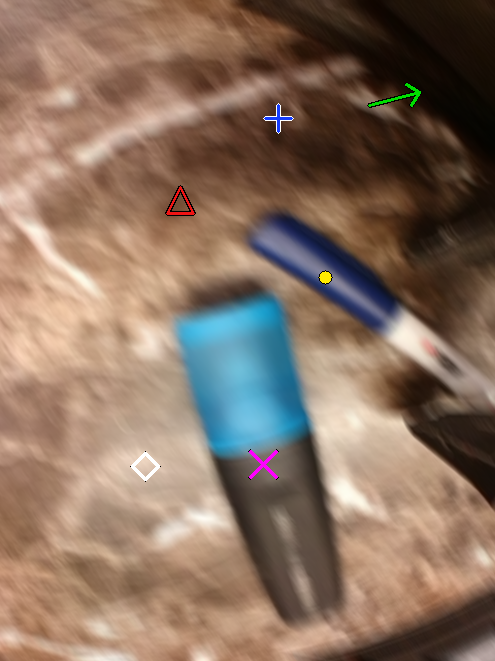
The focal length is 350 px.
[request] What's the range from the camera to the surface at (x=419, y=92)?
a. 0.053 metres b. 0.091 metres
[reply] b
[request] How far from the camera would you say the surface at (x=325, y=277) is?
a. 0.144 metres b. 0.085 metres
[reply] b
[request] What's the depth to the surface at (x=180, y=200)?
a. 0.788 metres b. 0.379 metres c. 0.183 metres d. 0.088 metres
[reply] d
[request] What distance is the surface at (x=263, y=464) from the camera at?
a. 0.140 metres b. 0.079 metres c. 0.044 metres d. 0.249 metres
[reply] b
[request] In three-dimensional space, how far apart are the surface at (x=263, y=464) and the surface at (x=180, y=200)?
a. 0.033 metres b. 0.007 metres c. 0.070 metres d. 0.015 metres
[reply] c
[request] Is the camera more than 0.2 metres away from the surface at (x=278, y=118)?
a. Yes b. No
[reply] b
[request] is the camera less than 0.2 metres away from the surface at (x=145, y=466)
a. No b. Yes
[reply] b
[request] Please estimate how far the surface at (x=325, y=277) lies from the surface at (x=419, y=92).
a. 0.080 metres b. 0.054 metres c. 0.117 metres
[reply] a
